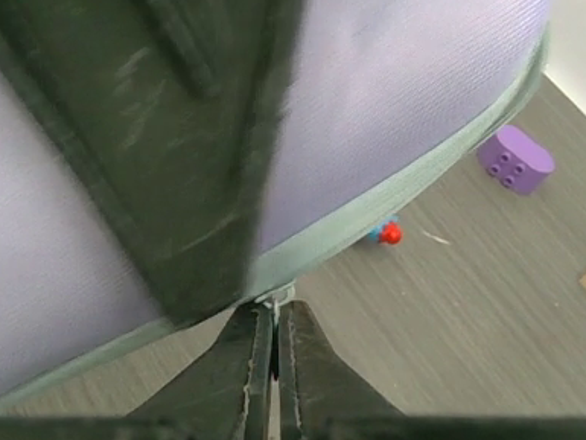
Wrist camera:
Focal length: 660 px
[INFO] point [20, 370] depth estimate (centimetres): 12.3
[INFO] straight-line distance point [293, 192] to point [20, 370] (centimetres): 6.2
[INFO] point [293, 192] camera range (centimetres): 11.3
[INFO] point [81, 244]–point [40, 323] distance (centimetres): 1.8
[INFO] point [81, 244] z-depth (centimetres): 11.3
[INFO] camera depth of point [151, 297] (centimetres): 10.8
